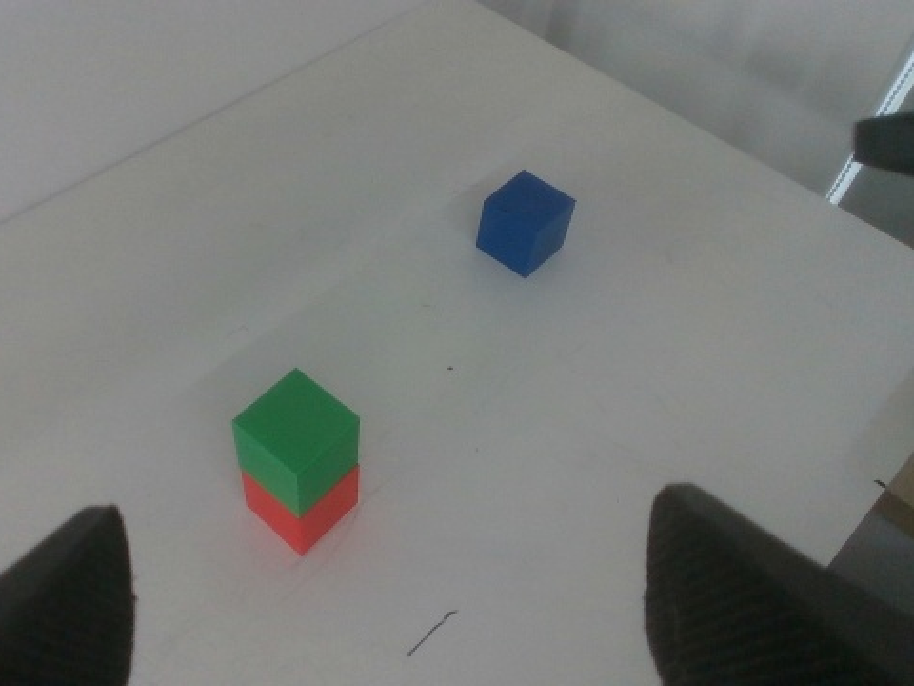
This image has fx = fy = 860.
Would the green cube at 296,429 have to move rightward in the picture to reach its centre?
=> yes
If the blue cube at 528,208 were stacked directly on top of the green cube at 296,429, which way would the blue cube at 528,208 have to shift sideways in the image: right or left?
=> left
